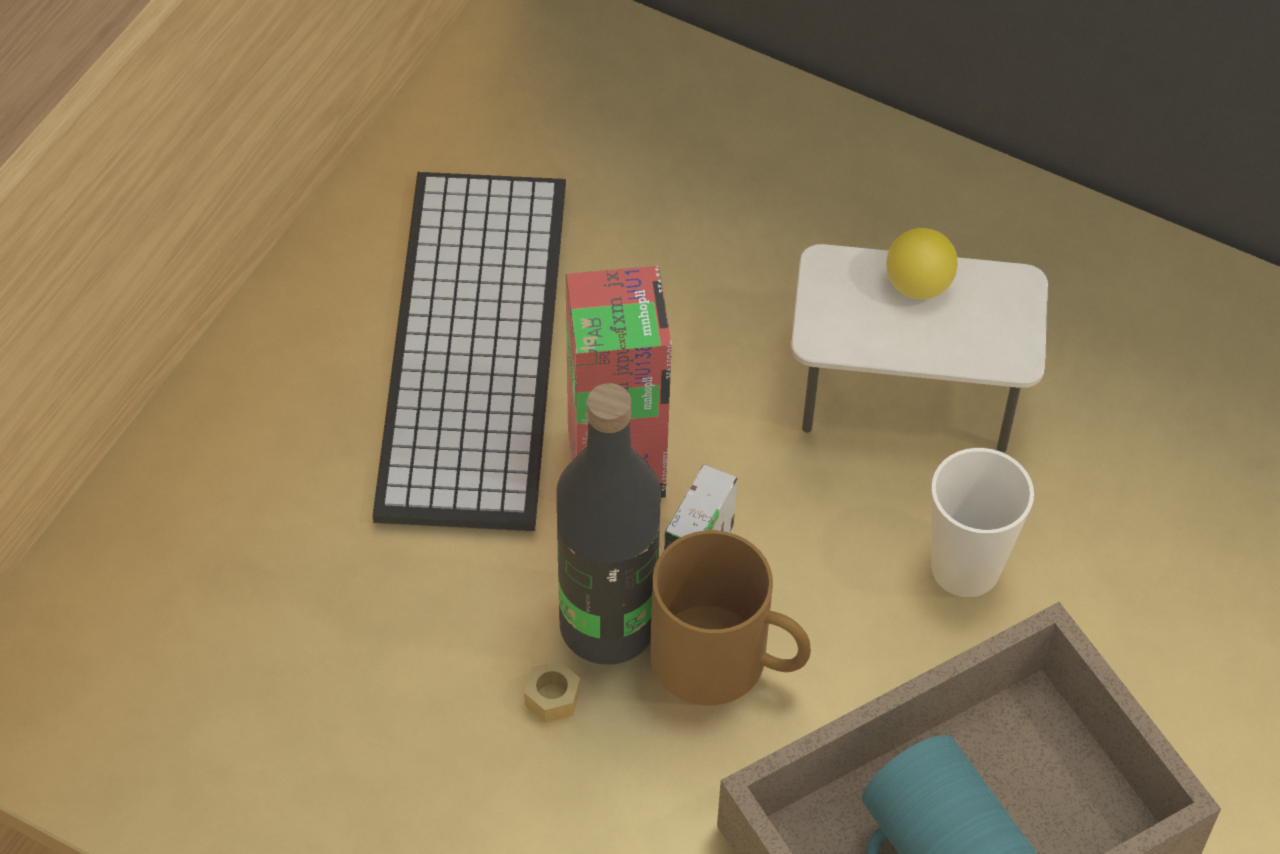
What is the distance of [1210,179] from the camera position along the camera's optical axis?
88.74 inches

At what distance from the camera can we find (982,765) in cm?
199.9

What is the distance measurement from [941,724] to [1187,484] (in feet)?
1.017

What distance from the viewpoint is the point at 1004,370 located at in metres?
2.076

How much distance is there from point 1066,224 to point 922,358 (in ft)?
0.960

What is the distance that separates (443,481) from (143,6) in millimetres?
1446

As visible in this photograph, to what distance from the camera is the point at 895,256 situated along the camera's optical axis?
2082 millimetres

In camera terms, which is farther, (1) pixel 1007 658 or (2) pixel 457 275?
(2) pixel 457 275

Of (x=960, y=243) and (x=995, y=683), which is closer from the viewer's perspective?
(x=995, y=683)

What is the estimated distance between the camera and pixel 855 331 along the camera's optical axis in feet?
6.875

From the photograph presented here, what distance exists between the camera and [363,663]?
2.045m

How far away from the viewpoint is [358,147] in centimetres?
234.1

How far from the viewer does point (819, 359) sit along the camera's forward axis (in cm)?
208.0

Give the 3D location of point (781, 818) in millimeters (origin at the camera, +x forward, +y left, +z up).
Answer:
(1971, -106, -292)

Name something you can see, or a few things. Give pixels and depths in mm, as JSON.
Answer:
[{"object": "keyboard", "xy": [472, 353], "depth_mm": 2197}, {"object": "mug", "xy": [715, 598], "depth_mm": 2063}]

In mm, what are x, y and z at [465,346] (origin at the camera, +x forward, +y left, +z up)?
(2197, 145, 67)

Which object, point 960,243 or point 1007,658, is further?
point 960,243

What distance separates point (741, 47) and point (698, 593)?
59.8 centimetres
